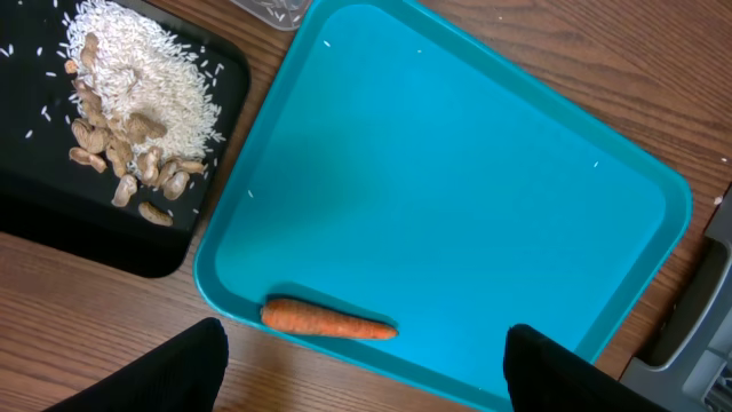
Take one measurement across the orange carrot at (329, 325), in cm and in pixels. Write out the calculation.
True span ≈ 11.7 cm
Edge pixels: (262, 309), (383, 339)
Span in pixels = √((383 - 262)² + (339 - 309)²) = 125 px
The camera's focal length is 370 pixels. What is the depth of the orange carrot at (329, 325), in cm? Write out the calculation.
Depth = focal length · true span / span in pixels = 370 · 11.7 / 125 = 34.6 cm
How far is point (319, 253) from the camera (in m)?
0.338
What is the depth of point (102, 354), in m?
0.334
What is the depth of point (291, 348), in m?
0.360
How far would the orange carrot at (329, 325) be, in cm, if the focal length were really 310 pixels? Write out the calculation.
Depth = focal length · true span / span in pixels = 310 · 11.7 / 125 = 29.0 cm
